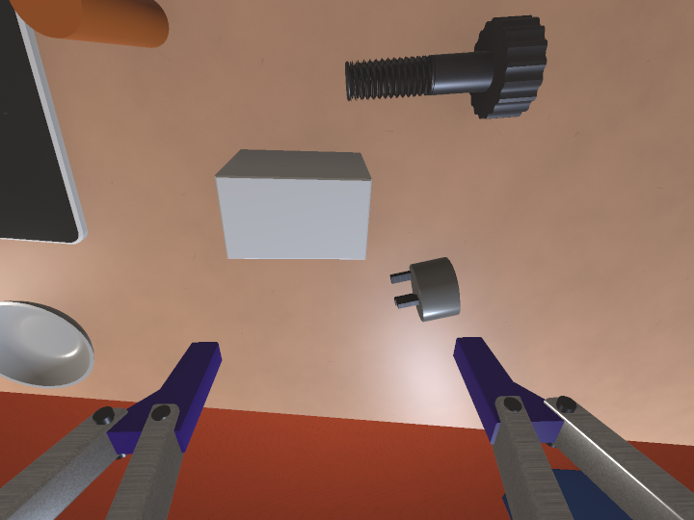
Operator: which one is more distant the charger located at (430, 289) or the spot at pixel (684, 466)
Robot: the spot at pixel (684, 466)
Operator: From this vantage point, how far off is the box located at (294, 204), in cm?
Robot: 17.6cm
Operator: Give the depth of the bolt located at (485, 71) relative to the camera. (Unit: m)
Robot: 0.177m
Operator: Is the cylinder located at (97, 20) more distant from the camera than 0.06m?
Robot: yes
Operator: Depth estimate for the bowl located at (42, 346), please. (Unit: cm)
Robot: 28.4cm
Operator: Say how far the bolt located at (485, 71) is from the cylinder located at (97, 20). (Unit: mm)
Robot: 172mm
